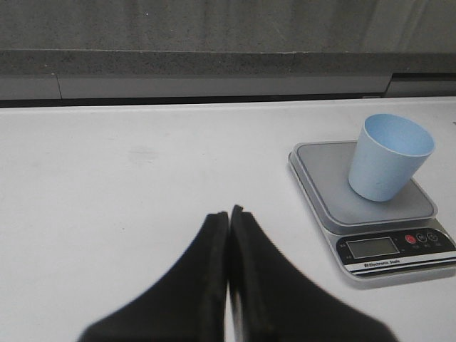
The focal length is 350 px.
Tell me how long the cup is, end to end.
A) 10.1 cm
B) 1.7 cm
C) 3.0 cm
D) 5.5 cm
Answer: A)
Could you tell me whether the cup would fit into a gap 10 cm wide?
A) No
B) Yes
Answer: B)
